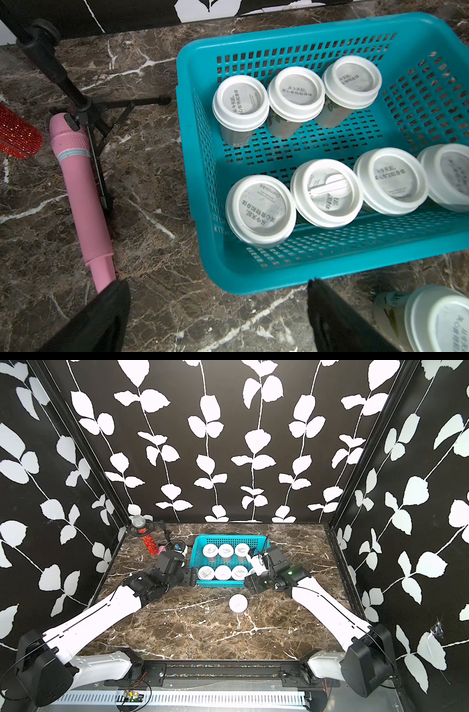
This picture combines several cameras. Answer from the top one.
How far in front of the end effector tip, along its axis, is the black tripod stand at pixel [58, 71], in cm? 16.2
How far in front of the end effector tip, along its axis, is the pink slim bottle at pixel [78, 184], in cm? 16.5
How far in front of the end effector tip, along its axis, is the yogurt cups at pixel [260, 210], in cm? 10.6
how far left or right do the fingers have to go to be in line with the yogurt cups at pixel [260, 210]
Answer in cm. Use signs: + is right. 4.3
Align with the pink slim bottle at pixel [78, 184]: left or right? left
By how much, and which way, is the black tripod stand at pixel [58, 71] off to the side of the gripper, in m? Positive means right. -0.158
